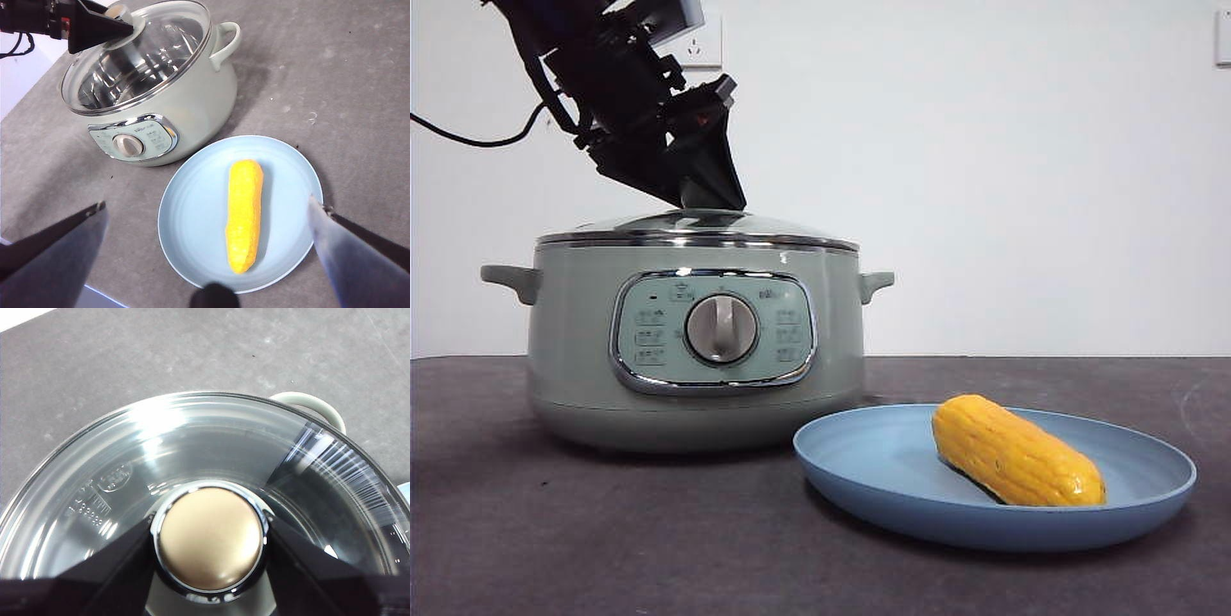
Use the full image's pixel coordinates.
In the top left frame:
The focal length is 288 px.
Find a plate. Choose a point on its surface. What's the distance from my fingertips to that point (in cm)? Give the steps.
Where the fingertips would meet: at (209, 209), depth ≈ 13.4 cm
Plate: at (192, 212), depth ≈ 37.7 cm
Ahead = object depth − fingertip depth = 37.7 − 13.4 = 24.3 cm
Right of the fingertips ≈ -2.3 cm
Down from the fingertips ≈ 5.2 cm
Total distance = √(ahead² + right² + down²) = √(24.3² + (-2.3)² + 5.2²) = 25.0 cm
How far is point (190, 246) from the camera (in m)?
0.350
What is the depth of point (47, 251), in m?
0.071
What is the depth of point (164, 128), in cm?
35.7
